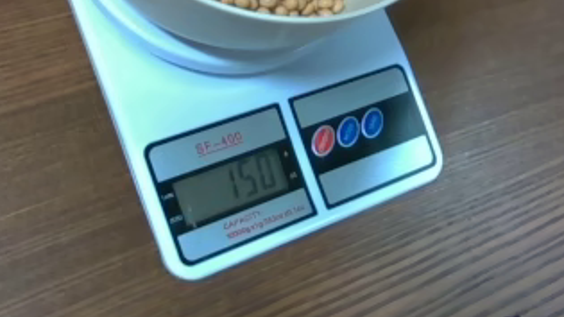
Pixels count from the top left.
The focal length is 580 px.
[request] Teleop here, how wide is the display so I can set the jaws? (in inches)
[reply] About 0.8 in.
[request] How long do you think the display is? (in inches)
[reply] About 2.0 in.
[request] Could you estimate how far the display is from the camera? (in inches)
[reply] About 10.4 in.
